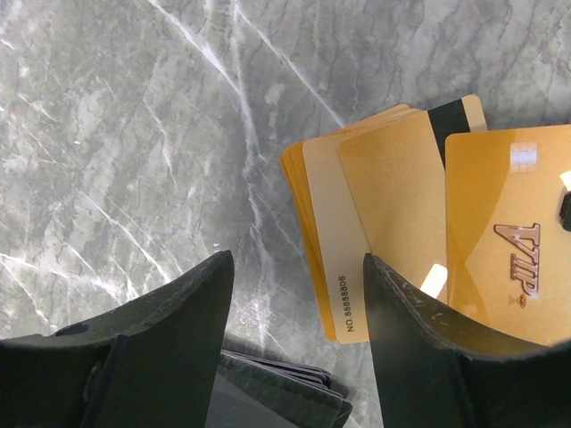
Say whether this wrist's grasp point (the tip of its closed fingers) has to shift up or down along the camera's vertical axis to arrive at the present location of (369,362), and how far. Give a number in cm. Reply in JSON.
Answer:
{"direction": "down", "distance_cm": 4.7}

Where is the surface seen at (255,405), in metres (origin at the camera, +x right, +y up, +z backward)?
(-0.013, -0.085, -0.171)

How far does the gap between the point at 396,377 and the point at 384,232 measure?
2.63 inches

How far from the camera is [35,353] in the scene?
4.6cm

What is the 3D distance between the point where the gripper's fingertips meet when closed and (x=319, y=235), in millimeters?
14

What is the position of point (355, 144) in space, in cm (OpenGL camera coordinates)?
(2.6, 2.6, -14.2)

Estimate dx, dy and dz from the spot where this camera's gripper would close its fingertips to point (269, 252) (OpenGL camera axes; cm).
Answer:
(-1.1, 0.2, -1.3)

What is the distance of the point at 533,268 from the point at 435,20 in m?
0.098

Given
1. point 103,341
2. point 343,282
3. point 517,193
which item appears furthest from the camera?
point 343,282

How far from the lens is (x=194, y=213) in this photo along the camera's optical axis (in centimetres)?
16.3

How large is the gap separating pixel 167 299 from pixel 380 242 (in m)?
0.085

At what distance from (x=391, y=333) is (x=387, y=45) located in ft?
0.336

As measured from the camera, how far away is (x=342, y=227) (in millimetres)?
150

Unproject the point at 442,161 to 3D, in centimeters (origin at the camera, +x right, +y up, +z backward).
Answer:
(5.9, 1.9, -13.9)

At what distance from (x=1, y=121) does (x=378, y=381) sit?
17.7cm

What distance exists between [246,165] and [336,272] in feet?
0.184

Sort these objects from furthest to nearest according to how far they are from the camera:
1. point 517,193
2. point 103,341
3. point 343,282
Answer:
point 343,282, point 517,193, point 103,341

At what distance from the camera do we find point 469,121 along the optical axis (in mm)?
135

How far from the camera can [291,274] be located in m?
0.163

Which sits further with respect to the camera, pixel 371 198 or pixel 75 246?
pixel 75 246

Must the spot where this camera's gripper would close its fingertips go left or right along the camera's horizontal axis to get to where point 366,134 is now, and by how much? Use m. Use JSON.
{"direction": "right", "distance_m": 0.025}

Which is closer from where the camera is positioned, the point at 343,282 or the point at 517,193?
the point at 517,193

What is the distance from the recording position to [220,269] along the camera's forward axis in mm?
132

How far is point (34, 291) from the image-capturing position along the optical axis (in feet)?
0.592

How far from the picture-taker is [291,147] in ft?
0.487

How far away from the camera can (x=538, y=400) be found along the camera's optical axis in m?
0.040

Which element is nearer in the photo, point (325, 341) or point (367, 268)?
point (367, 268)
